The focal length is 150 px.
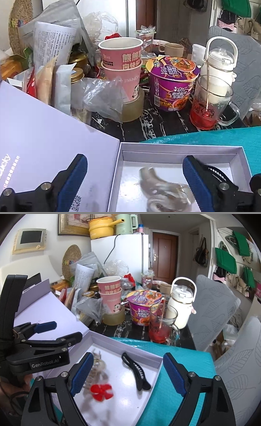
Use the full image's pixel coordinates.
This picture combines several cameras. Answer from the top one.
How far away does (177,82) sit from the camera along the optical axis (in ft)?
0.993

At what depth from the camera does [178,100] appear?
342 millimetres

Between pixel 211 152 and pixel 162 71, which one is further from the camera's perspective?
pixel 162 71

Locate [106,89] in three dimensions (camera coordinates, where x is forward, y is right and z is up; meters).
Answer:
(0.207, -0.034, 0.024)

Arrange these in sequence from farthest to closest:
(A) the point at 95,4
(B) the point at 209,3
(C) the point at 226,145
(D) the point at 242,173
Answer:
(B) the point at 209,3, (A) the point at 95,4, (C) the point at 226,145, (D) the point at 242,173

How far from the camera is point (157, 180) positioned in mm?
220

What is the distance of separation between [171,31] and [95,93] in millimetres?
3112

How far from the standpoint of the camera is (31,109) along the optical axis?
16.9 cm

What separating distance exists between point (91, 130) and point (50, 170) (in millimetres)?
84

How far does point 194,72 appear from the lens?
1.038 feet

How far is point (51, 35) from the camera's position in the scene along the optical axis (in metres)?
0.276

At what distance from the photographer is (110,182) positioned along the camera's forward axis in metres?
0.166

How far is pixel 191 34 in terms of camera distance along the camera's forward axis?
196.9 centimetres

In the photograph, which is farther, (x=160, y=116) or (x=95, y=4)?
(x=95, y=4)

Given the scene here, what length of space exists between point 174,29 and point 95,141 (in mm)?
3034

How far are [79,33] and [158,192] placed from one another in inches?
15.54

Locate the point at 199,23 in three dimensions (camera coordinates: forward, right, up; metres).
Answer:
(1.645, 0.936, 1.171)

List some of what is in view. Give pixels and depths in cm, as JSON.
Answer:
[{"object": "shallow white box", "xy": [179, 149], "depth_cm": 21.5}, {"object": "purple noodle bowl", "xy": [172, 83], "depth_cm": 30.7}]
